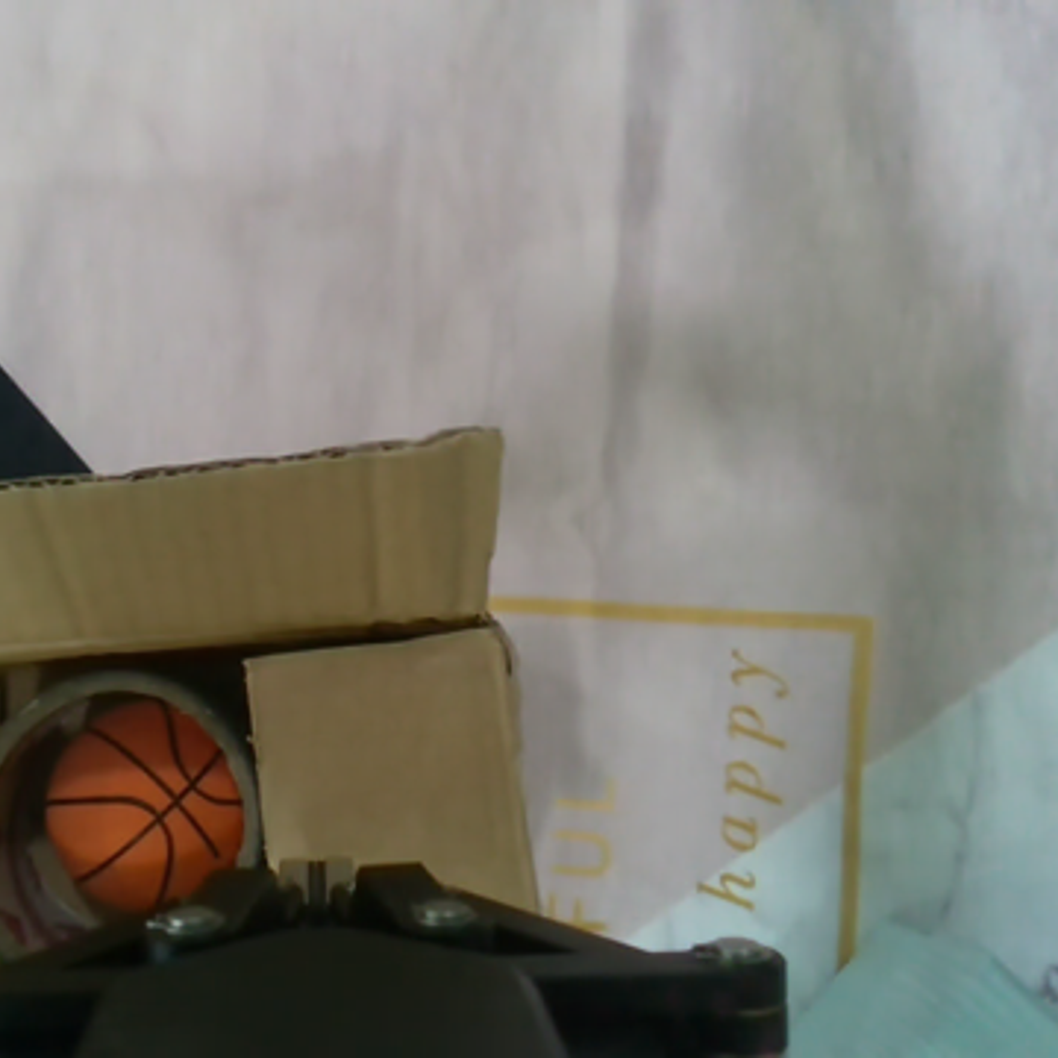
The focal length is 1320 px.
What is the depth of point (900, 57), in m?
0.437
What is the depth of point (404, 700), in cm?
28.3
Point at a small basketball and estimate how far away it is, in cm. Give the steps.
Location: (145, 821)
Edges: (57, 848), (226, 764)
Apparent span = sqrt((226 - 57)**2 + (848 - 764)**2) = 189 px
Physical span ~ 5.2 cm
Distance from the camera = focal length * physical span / apparent span = 1320 * 5.2 / 189 = 36.3 cm
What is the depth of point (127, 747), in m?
0.358
